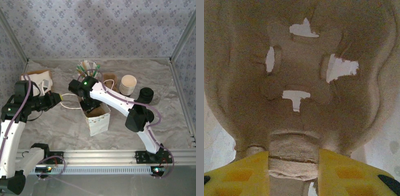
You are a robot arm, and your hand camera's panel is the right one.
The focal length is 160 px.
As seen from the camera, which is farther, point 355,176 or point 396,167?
point 396,167

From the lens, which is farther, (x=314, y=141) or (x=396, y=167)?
(x=396, y=167)

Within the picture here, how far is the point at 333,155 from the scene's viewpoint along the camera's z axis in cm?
8.3

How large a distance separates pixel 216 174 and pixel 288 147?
3.7 cm

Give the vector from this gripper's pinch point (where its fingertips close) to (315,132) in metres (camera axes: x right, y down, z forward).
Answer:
(0.013, -0.016, 0.000)

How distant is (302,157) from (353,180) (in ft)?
0.106

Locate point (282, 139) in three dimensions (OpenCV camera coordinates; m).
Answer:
(-0.011, 0.023, 0.088)

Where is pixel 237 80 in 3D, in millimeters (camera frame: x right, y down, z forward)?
(-36, -10, 87)

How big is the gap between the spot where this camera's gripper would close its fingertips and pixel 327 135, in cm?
2.4

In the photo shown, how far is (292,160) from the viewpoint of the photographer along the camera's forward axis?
8.6cm

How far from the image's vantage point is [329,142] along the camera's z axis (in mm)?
93

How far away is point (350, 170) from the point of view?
0.073m

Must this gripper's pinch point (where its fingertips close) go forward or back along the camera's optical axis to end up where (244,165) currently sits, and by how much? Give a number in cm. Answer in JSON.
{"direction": "back", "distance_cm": 2.2}

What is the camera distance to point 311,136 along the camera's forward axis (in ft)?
0.300

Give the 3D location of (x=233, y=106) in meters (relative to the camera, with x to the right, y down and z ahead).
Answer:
(-0.038, 0.005, 0.086)

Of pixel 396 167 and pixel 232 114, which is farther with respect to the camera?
pixel 396 167

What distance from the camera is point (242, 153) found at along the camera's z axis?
0.293 feet

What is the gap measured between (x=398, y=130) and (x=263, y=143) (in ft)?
0.831

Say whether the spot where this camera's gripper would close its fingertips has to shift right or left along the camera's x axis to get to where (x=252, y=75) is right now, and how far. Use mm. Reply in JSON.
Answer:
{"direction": "left", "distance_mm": 25}

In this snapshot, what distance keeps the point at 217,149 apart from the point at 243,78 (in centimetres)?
19.6

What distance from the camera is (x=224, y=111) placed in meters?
0.082

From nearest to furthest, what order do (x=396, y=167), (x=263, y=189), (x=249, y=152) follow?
(x=263, y=189), (x=249, y=152), (x=396, y=167)

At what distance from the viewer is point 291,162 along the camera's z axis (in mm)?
86

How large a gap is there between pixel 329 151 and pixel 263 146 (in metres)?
0.037

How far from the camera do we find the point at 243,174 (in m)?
0.069

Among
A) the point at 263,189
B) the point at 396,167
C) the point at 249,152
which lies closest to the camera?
the point at 263,189

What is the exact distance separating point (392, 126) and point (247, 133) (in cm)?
25.0
